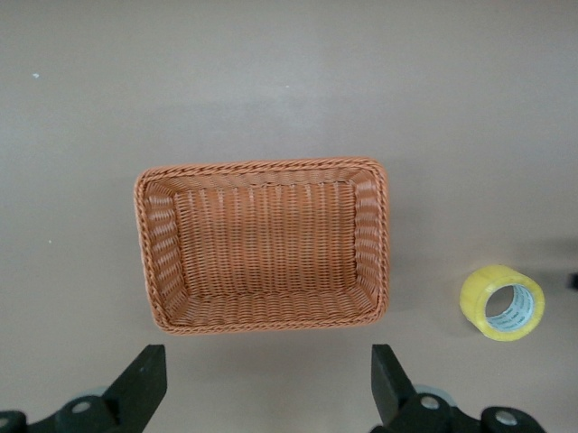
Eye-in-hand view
What do the fingertips have to move, sideways, up/down and forward/back, to reach the orange-brown basket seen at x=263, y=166? Answer in a sentence. It needs 2.8 cm to the left, 10.7 cm up and 31.4 cm forward.
